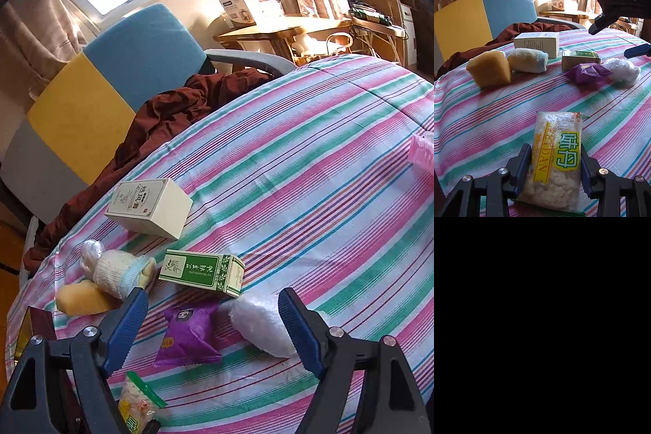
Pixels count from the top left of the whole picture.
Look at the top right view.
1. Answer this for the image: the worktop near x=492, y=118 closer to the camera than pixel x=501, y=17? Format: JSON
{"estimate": true}
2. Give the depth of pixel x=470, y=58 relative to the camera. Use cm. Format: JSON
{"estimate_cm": 33.2}
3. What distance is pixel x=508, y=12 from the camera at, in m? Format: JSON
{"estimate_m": 0.673}
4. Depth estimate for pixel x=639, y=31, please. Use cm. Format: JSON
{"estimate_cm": 135.9}
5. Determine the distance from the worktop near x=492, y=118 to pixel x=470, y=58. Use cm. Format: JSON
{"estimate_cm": 29.7}
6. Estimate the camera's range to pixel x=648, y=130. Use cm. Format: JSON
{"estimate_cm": 12.0}
